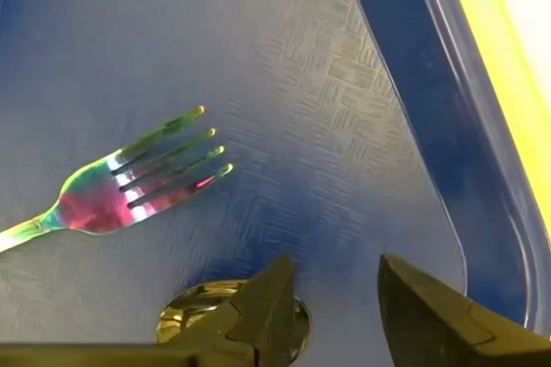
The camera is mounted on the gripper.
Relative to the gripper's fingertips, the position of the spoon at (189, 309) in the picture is lower.
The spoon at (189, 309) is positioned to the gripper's left.
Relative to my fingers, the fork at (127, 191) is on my left.
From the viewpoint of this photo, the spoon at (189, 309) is 13.6 centimeters away.
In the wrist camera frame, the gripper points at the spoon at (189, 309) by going down.
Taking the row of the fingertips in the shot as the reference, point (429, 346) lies below it.
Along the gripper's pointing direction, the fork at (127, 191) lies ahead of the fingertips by 3.2 centimeters.
